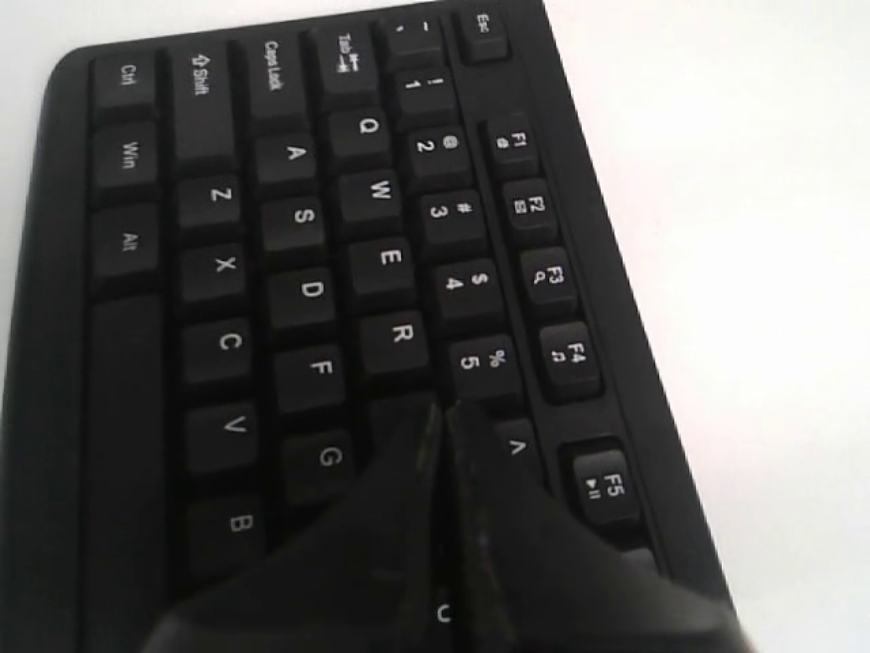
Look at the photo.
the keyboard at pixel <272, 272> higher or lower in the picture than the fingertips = higher
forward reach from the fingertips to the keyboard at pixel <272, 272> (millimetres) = 48
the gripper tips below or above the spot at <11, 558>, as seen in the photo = above
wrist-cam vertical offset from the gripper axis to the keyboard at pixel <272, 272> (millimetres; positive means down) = -25
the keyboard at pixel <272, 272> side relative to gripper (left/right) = left
